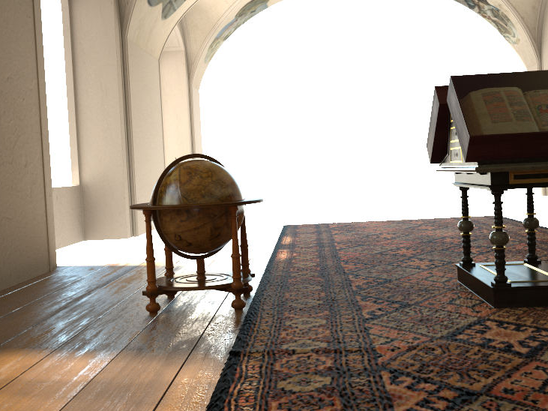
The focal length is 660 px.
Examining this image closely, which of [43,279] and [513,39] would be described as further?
[513,39]

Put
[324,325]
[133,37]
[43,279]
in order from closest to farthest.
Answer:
[324,325] → [43,279] → [133,37]

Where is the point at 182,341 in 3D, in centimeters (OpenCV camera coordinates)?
(-68, 102, 498)

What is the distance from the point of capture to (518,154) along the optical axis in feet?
17.2

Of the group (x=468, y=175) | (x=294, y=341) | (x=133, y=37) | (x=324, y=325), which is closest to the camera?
(x=294, y=341)

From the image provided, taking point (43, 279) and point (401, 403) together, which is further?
point (43, 279)

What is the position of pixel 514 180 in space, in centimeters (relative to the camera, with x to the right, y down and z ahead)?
(194, -20, 540)

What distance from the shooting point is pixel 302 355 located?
4.38 metres

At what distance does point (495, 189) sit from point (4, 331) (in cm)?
425

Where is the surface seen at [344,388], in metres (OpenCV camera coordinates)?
(0.39, 1.00, 3.69)

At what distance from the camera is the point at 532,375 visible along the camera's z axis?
3.77m

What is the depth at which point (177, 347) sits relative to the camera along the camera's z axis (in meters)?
4.81

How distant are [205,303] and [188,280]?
281 mm

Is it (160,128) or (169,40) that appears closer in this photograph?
(160,128)

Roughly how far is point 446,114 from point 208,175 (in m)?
2.32

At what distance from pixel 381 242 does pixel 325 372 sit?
666 centimetres

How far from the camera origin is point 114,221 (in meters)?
13.6

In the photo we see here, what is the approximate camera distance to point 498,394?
3.49m

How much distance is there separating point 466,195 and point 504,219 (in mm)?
7310

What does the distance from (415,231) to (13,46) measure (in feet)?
24.0

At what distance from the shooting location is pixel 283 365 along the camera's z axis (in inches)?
164

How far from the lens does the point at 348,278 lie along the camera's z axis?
23.9 feet

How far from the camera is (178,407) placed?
3573 millimetres
